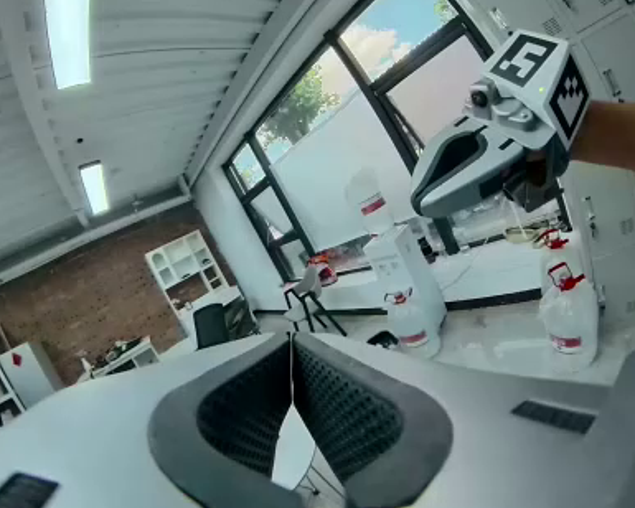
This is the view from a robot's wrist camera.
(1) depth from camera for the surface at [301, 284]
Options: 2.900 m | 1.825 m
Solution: 2.900 m
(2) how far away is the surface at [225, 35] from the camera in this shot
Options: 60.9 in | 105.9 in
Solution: 60.9 in
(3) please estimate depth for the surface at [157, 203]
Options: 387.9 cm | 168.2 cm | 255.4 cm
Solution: 387.9 cm
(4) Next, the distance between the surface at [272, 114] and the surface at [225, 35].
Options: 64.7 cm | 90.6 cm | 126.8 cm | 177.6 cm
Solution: 126.8 cm
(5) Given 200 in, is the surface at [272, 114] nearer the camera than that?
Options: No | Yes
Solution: Yes
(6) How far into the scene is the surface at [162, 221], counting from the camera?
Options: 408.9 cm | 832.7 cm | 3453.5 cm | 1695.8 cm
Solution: 408.9 cm
